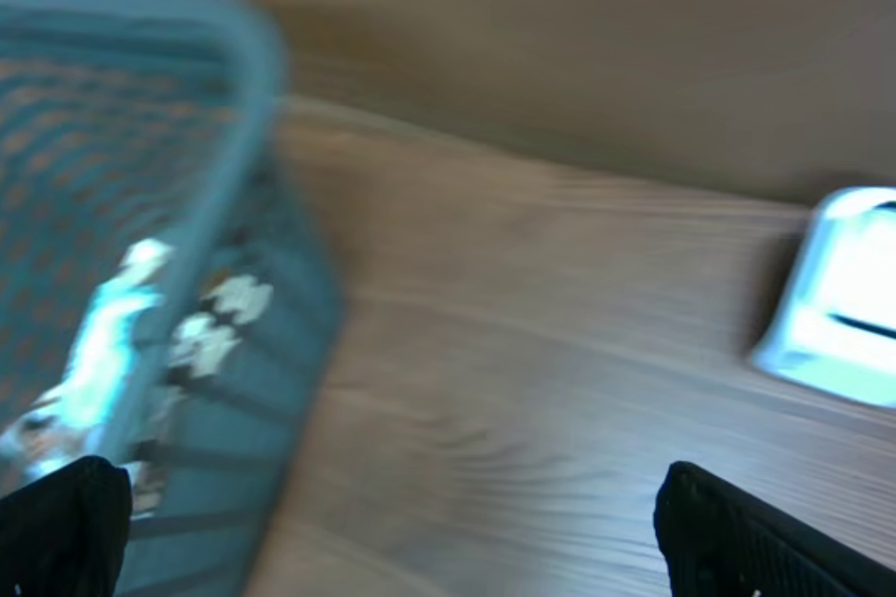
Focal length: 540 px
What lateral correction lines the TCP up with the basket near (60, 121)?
Left by 24.5 cm.
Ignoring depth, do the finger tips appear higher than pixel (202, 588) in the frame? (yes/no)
Yes.
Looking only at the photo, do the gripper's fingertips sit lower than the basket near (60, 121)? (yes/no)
Yes.
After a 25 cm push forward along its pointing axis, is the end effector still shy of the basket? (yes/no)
Yes.
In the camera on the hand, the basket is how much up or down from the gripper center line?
Up by 1.5 cm.
